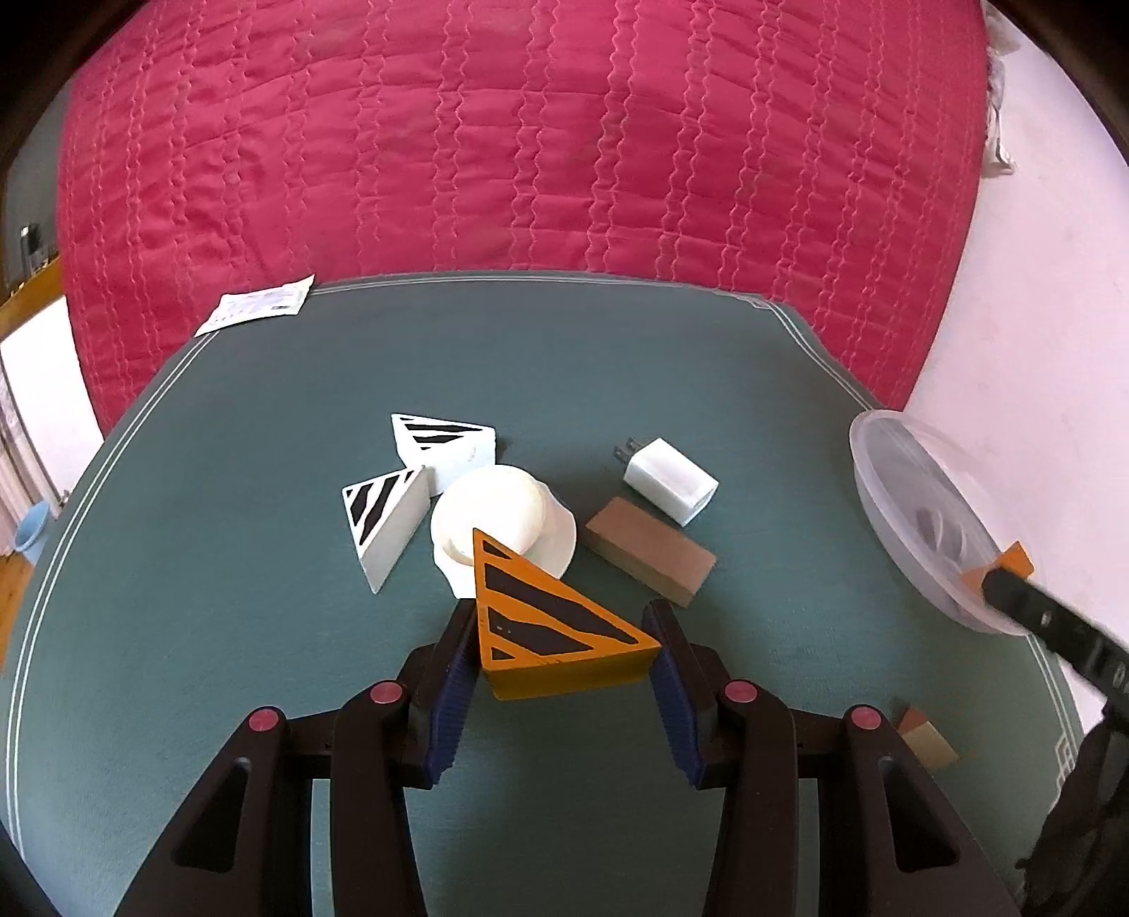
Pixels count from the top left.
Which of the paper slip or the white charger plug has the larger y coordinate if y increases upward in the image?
The paper slip.
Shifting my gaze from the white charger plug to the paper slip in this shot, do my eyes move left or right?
Left.
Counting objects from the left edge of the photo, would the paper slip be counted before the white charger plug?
Yes.
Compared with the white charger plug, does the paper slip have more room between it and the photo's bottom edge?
Yes.
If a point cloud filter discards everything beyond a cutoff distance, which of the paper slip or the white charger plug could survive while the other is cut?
The white charger plug.
